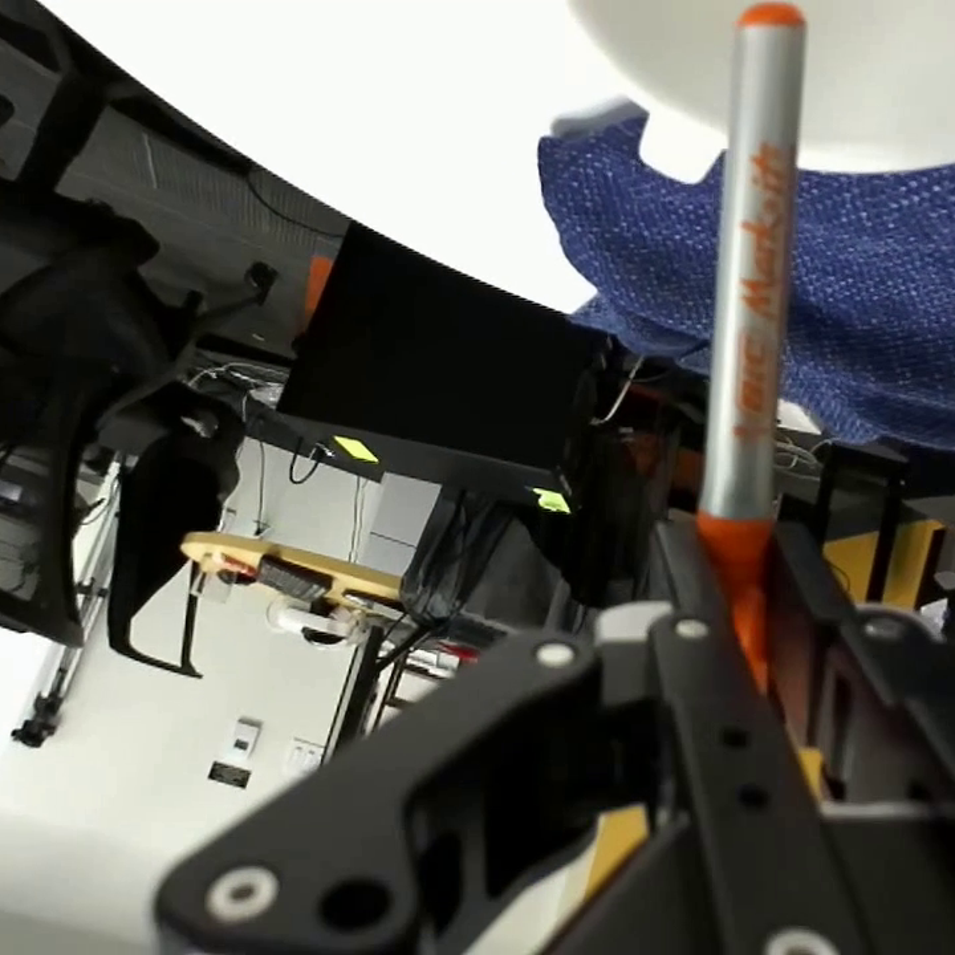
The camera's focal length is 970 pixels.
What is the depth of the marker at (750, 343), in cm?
15.0
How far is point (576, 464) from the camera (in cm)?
174.5
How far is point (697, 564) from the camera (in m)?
0.150
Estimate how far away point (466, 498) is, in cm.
194.2
